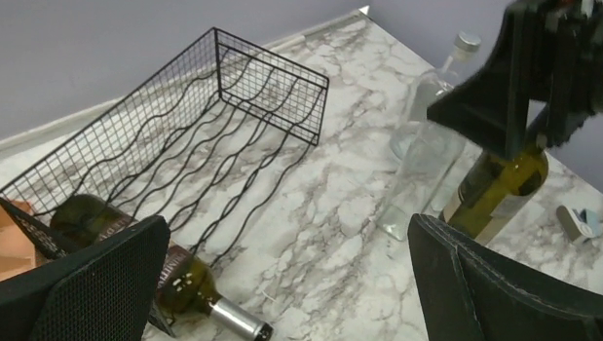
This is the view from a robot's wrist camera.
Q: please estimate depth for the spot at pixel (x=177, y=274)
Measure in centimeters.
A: The camera is 46.0 centimeters from the spot at pixel (x=177, y=274).
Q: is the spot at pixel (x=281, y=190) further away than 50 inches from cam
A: no
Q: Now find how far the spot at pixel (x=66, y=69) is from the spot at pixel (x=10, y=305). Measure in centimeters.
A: Straight line: 66.1 centimeters.
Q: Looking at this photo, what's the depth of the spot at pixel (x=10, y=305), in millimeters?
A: It's roughly 73 millimeters from the lens.
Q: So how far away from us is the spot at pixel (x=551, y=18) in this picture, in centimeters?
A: Around 22.2 centimeters.
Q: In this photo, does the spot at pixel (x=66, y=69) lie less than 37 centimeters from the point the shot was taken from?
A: no
